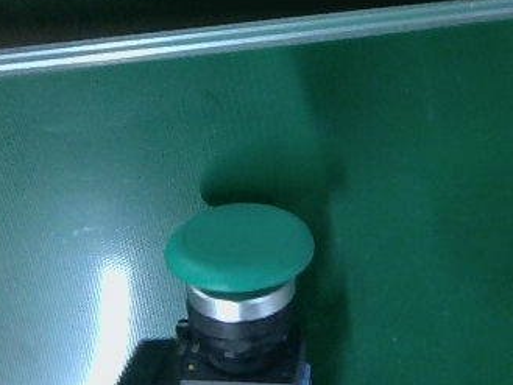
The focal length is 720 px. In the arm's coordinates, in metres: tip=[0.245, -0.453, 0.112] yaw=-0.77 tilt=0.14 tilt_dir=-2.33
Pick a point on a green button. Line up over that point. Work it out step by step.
Green button: at (236, 248)
Where the gripper would land: (383, 251)
Error right in the image ≈ -0.039 m
Error up in the image ≈ 0.011 m
Image right, in the arm's axes = (cos(yaw), sin(yaw)) = (cos(-0.77), sin(-0.77)) = (0.718, -0.696)
Image up, in the arm's axes = (-sin(yaw), cos(yaw)) = (0.696, 0.718)
Move = error right * image right + error up * image up = -0.039 * (0.718, -0.696) + 0.011 * (0.696, 0.718) = (-0.020, 0.035) m
Target = tip + move = (0.245, -0.453) + (-0.020, 0.035) = (0.225, -0.418) m
Distance to move = sqrt((-0.020)^2 + 0.035^2) = 0.040 m
Lined up already (within 0.02 m)? 0.040 >= 0.02, so no
